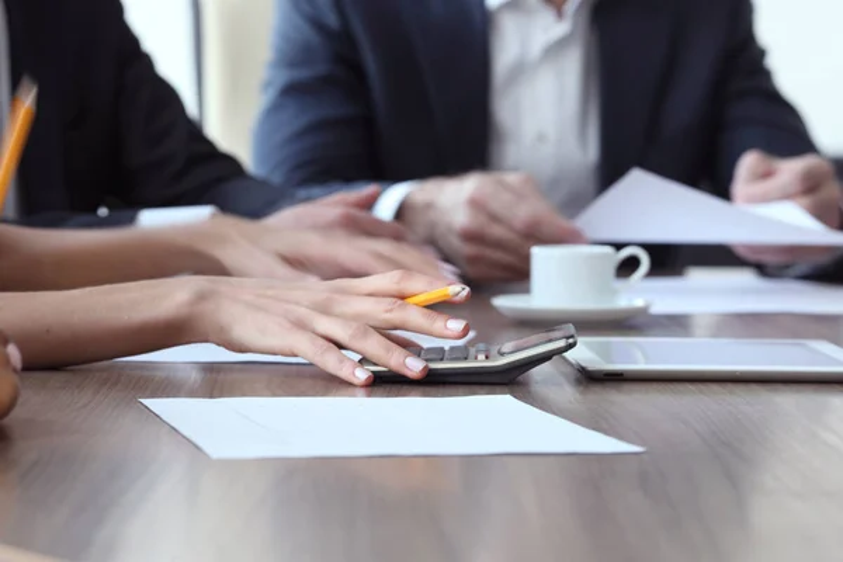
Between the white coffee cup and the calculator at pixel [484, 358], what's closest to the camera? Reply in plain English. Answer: The calculator is the nearer one.
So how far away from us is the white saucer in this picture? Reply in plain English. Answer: Approximately 1.38 meters.
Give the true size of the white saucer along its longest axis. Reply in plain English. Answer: It's about 0.13 meters long.
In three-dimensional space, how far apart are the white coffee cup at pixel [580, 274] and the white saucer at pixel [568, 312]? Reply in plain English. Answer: Around 0.07 meters.
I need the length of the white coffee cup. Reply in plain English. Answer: Estimated 0.10 meters.
